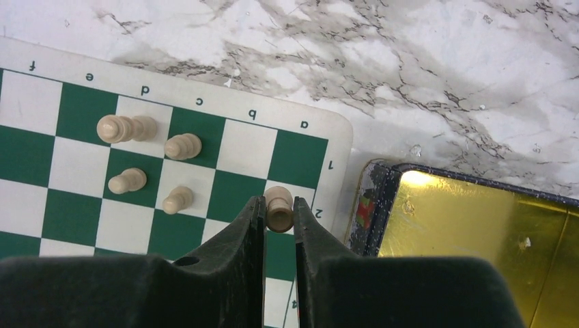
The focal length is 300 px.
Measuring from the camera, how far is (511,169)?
230 millimetres

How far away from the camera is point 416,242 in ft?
0.742

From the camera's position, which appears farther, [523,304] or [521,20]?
[523,304]

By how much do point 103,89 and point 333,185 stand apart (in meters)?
0.173

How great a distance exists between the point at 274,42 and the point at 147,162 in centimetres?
12.2

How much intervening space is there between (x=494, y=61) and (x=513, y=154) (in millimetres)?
72

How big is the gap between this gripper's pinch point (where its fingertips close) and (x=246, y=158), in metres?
0.073

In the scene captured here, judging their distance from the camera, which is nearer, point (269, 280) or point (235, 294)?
point (235, 294)

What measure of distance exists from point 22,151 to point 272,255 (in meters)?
0.188

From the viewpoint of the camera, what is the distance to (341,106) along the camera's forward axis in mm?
214

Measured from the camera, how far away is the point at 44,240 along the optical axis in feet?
0.688

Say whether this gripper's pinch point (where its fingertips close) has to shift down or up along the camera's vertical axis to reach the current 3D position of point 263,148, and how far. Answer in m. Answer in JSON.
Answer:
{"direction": "up", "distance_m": 0.031}

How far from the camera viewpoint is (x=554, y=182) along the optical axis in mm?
234

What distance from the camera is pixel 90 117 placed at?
202mm

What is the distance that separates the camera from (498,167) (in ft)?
0.751

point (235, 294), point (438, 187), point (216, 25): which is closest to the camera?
point (235, 294)

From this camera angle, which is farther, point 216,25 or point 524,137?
point 524,137

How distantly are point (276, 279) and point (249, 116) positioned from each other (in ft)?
0.407

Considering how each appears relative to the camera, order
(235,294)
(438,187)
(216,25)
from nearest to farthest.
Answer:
(235,294) → (216,25) → (438,187)

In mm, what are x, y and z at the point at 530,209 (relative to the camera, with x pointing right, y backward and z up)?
(188, -231, -34)

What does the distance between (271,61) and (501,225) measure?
217mm

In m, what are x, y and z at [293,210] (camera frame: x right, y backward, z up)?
(0.001, -0.134, -0.020)

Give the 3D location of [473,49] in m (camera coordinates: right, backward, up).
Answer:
(0.135, -0.216, 0.086)

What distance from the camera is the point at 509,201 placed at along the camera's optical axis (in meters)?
0.228

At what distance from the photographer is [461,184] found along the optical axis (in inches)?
8.78

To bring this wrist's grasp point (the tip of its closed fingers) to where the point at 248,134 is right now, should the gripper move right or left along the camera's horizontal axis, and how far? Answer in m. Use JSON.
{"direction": "left", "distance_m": 0.025}

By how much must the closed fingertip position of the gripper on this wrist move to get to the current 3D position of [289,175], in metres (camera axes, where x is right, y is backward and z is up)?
(0.004, -0.067, 0.012)
